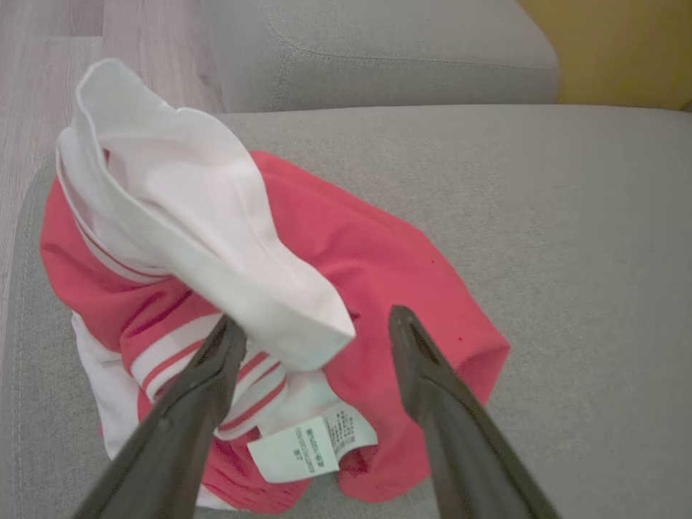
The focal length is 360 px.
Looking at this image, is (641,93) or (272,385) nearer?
(272,385)

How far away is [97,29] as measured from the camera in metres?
0.947

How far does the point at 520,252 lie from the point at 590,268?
0.268 feet

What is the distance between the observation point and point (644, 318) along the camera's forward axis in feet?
1.195

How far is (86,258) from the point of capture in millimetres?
155

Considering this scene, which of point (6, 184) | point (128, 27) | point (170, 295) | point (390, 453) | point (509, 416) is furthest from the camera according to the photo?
point (128, 27)

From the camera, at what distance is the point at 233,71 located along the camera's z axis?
550 millimetres

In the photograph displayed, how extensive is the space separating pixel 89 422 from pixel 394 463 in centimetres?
17.8

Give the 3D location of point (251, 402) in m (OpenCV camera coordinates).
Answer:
(-0.044, 0.067, 0.164)

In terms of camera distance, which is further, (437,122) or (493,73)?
(493,73)

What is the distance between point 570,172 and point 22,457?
22.72 inches

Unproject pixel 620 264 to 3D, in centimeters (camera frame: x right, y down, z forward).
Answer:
(28.4, 0.6, 39.5)

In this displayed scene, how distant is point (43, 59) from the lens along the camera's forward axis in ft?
2.741

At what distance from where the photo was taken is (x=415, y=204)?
35.6 centimetres

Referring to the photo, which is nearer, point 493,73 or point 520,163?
point 520,163

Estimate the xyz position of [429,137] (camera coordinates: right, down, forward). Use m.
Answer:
(0.097, -0.143, 0.433)

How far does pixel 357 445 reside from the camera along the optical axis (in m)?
0.186

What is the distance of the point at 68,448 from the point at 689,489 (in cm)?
44.2

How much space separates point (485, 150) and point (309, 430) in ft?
1.268

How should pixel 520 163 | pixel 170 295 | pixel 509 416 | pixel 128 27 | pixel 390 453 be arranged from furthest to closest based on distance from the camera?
pixel 128 27, pixel 520 163, pixel 509 416, pixel 390 453, pixel 170 295

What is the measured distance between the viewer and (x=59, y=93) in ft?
2.591

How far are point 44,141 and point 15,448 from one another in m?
0.777

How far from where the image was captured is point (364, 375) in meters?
0.167
